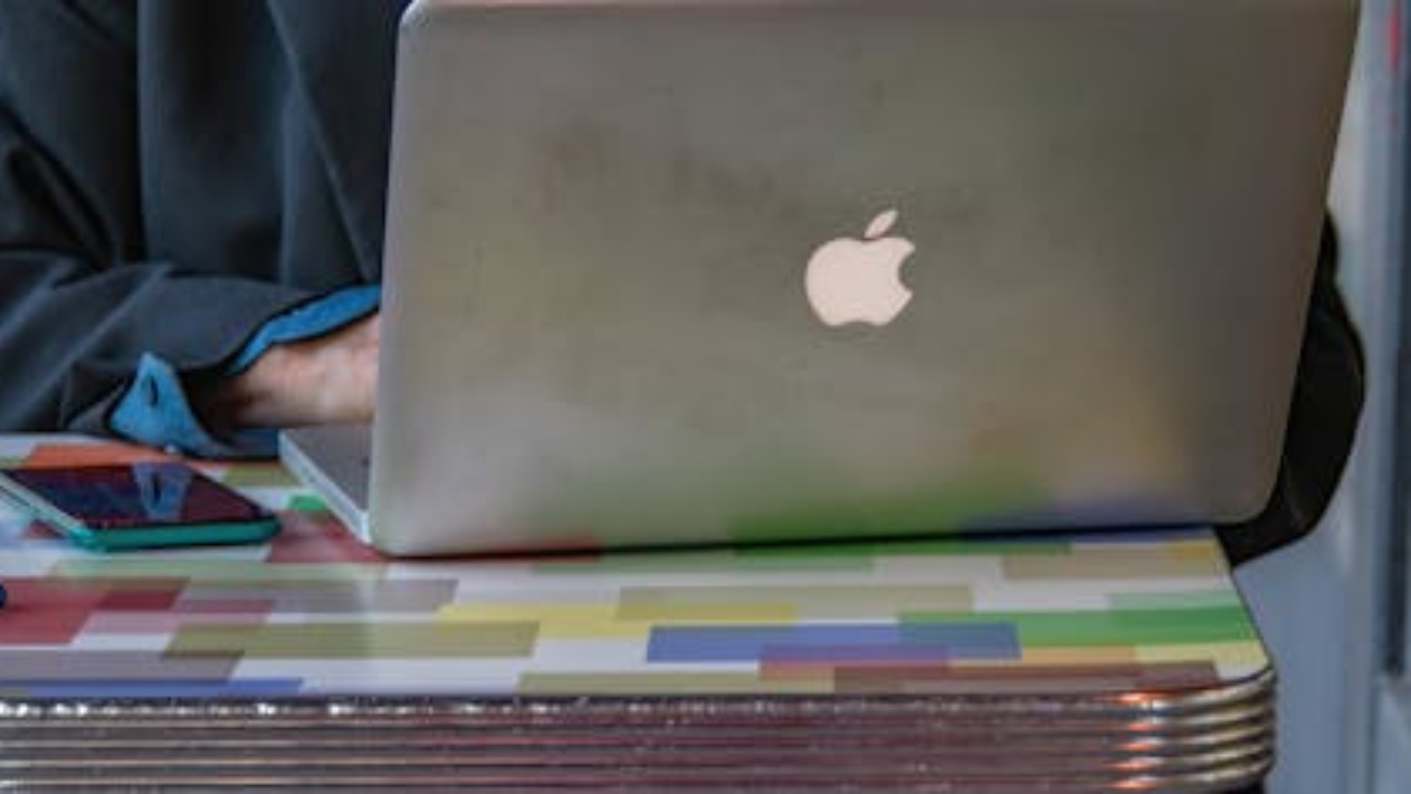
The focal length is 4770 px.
1. The teal phone case @ x=135, y=531: more than 1 m from the lens or not? Return JSON.
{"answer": true}
2. Find the distance between the sleeve cuff @ x=172, y=407 and the camera. I need it in meters. A rough figure will do. Return JSON.
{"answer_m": 2.0}
3. Measure how far the sleeve cuff @ x=172, y=407 and the spot at x=1044, y=430 are from each other. I need it in meters. A rough figure will do. Return JSON.
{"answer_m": 0.4}
4. how about the smartphone @ x=135, y=504, is it farther than 4 m from the camera
Return JSON.
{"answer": false}
5. What's the z-distance of the spot at x=1044, y=430 from the camera in meters? A rough figure will do. Return JSON.
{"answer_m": 1.8}
6. Depth of the spot at x=98, y=319 from the viewer in meters? A rough figure will do. Return JSON.
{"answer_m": 2.2}
7. depth of the spot at x=812, y=239
I need it in meters. A rough figure will do. Return JSON.
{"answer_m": 1.7}
